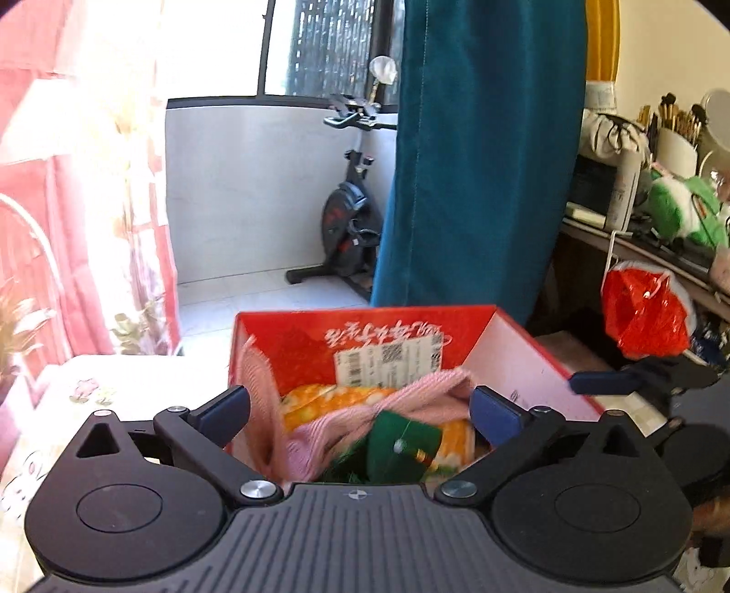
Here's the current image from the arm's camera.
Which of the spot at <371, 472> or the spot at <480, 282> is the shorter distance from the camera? The spot at <371, 472>
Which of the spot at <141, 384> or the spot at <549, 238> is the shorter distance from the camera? The spot at <141, 384>
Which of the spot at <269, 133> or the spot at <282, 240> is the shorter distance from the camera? The spot at <269, 133>
